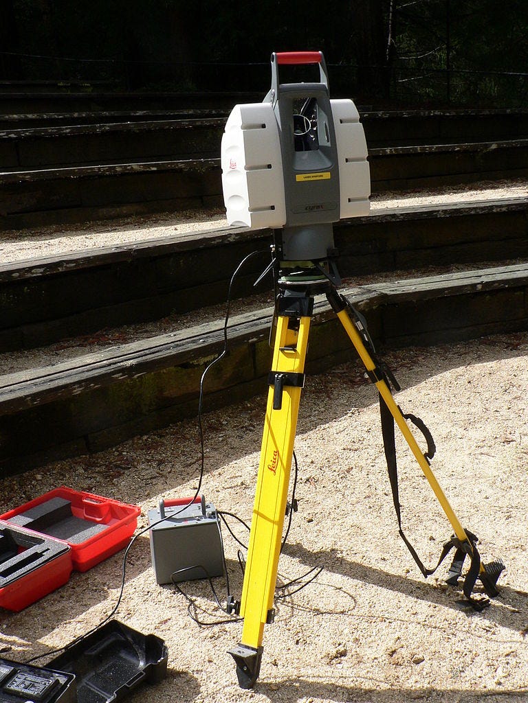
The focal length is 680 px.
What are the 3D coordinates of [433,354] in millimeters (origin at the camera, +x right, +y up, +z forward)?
(848, -15, 3408)

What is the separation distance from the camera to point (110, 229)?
13.2 ft

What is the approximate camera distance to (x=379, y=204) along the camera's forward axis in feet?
15.2

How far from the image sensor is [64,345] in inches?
122

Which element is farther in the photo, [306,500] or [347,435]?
[347,435]

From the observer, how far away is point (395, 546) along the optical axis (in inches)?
79.1

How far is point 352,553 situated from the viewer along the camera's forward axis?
6.52 ft

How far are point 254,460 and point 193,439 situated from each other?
1.00 feet

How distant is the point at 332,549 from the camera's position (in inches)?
79.4

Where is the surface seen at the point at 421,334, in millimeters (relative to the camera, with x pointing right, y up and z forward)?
(809, 87, 3508)

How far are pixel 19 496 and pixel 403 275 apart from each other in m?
2.58

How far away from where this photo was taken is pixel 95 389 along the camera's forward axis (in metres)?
2.57

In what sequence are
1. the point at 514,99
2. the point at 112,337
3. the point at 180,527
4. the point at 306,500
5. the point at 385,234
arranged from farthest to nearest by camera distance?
the point at 514,99 → the point at 385,234 → the point at 112,337 → the point at 306,500 → the point at 180,527

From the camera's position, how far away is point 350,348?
336 cm

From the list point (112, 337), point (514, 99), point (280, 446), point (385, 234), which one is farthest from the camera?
point (514, 99)

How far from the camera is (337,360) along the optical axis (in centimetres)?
330

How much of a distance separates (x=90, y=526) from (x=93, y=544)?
17 centimetres

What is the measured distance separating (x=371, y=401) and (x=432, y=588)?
1202 mm

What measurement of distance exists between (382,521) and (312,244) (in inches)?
41.6

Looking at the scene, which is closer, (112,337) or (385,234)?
(112,337)

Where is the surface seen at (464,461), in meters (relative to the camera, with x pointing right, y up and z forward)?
(0.72, -0.39, 2.45)

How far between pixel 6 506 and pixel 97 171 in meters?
2.34

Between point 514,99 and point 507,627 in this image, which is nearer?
point 507,627
